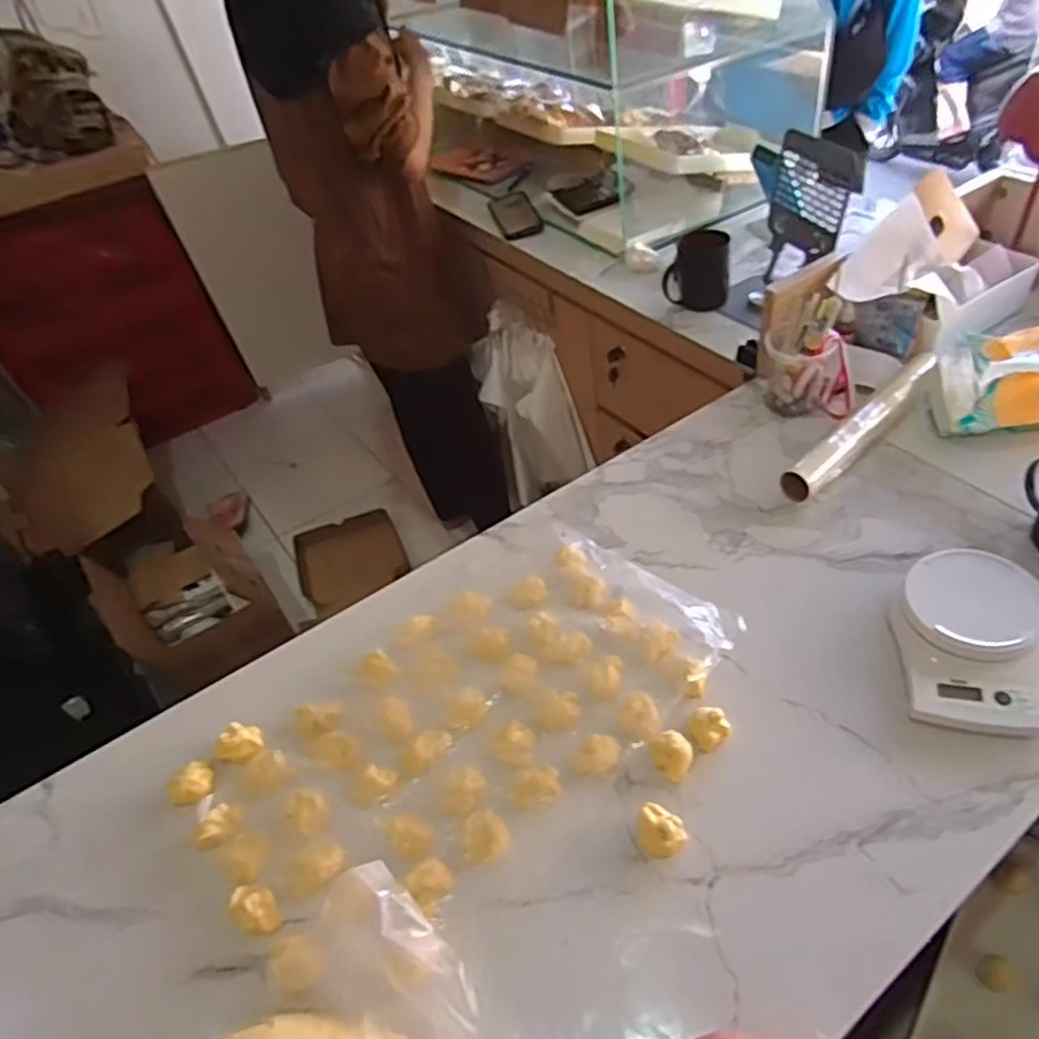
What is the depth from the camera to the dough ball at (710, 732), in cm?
61.3
